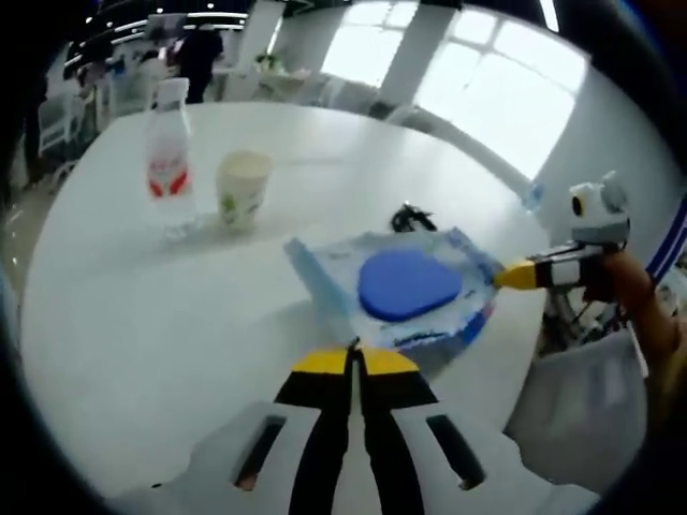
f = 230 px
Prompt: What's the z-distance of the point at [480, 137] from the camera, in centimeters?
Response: about 193.4 cm

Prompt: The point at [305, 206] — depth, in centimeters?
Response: about 33.8 cm

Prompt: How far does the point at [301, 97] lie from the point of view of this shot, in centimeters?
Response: about 203.6 cm

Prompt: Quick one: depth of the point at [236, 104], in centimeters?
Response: about 67.3 cm

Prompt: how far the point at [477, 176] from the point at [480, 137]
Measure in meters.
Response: about 1.309 m

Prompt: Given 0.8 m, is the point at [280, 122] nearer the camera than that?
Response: yes

